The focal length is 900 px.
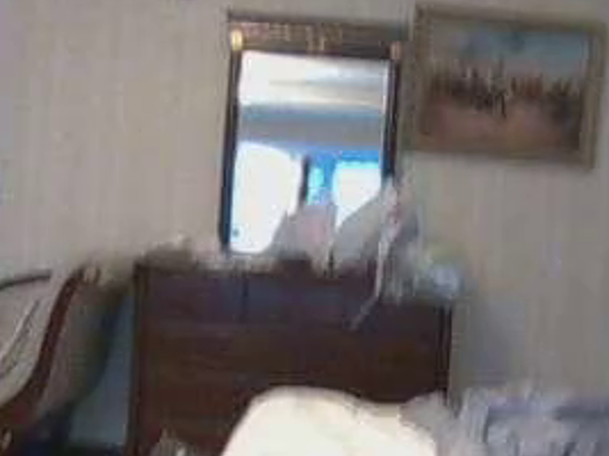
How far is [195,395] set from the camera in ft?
10.709

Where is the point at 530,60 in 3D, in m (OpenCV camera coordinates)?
(0.950, -0.702, 3.758)

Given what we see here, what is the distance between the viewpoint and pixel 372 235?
330.5 centimetres

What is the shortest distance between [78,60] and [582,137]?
2113mm

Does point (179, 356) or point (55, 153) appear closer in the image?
point (179, 356)

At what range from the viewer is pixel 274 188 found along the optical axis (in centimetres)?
373.0

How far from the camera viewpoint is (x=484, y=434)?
51.27 inches

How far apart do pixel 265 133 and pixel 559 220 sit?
1.279m

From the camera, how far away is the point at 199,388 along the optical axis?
3264 millimetres

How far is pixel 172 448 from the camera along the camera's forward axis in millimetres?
3206

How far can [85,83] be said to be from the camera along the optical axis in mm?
3819

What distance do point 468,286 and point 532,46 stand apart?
1040 mm

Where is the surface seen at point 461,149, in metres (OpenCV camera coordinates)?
(0.662, -0.327, 3.754)

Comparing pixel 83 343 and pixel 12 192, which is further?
pixel 12 192

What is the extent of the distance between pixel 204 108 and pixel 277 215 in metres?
0.538

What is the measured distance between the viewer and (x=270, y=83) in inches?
147.40

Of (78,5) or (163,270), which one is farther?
(78,5)

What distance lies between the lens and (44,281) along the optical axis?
373.2 cm

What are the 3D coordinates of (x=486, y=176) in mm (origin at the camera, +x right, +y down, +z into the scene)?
(769, -214, 3750)

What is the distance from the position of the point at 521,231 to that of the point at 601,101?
2.117 ft

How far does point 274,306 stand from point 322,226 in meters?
0.388
